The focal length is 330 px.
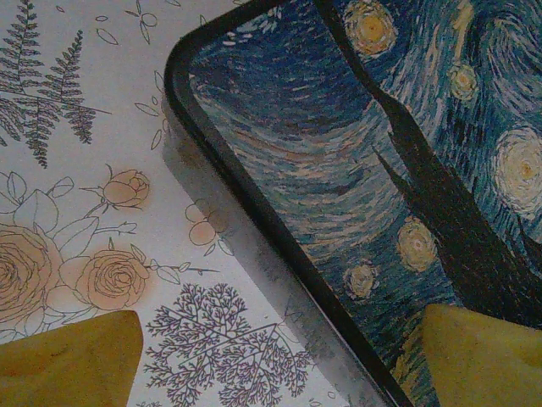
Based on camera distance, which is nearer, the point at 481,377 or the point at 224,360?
the point at 481,377

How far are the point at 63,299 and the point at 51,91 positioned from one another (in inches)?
3.46

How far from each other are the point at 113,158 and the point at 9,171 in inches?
1.53

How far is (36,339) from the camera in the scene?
0.075m

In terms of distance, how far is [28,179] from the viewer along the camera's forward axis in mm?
134

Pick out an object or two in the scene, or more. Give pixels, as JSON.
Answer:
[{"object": "box lid", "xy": [339, 136]}]

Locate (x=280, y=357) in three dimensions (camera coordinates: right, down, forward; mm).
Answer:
(3, 78, 168)

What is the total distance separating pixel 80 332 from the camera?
0.078 meters

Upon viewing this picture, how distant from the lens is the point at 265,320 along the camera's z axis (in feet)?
0.546

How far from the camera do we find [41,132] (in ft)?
0.447

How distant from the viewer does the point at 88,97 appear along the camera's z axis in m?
0.143

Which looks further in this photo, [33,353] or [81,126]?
[81,126]

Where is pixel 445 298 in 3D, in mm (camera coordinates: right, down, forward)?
(54, 30, 104)

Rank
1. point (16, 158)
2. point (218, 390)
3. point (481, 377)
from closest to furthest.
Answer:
point (481, 377) → point (16, 158) → point (218, 390)

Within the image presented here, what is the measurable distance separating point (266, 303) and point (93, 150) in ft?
0.354

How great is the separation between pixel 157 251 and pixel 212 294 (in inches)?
1.31

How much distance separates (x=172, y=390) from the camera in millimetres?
149

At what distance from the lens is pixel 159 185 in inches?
5.98
